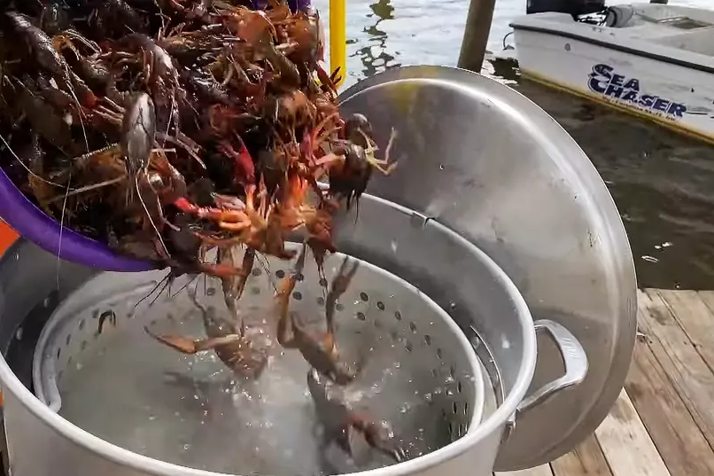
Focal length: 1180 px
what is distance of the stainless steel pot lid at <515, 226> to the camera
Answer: About 46.3 in
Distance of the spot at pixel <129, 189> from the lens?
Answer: About 39.7 in
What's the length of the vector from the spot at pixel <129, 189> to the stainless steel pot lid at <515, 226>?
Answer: About 15.7 in
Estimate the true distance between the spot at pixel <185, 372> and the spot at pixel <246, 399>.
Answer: About 2.7 in
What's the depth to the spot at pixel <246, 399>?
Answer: About 47.9 in
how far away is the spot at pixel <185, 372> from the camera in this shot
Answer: About 48.0 in
